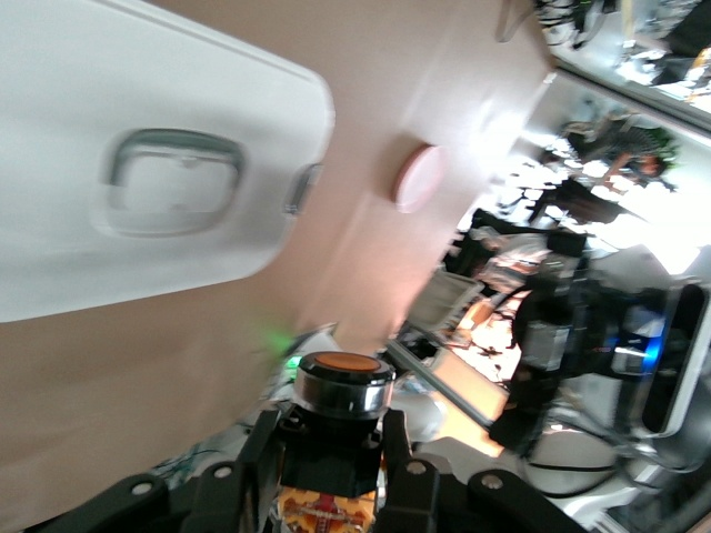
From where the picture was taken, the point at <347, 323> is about 129.5 cm away.
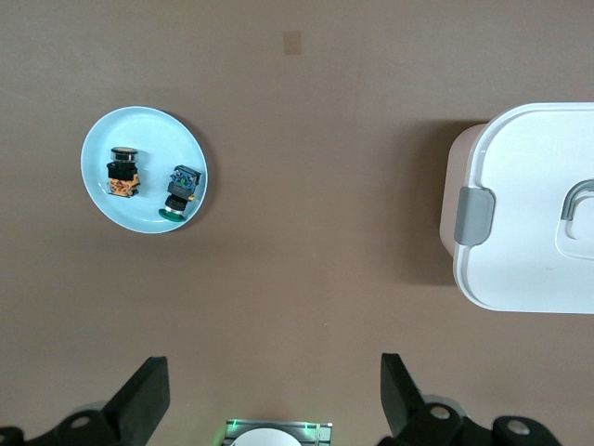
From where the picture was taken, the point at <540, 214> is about 38.5 cm away.
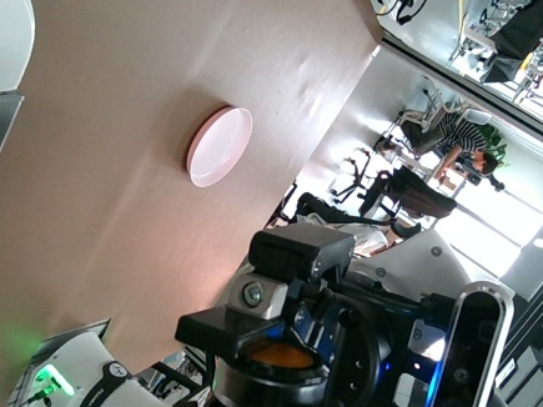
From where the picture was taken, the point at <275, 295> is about 17.7 cm away.
